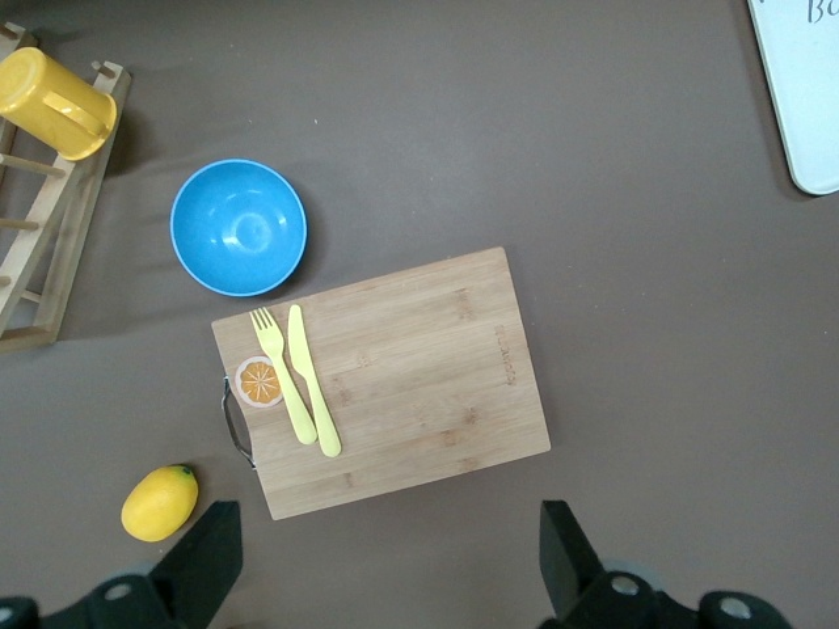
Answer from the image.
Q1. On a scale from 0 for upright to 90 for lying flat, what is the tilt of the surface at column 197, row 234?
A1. Approx. 45 degrees.

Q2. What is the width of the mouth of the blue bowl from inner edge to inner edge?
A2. Approx. 5 inches.

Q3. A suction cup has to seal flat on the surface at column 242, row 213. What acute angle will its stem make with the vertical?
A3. Approx. 12 degrees.

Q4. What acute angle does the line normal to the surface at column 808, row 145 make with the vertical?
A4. Approx. 1 degree.

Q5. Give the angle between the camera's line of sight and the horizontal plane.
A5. Approx. 85 degrees.

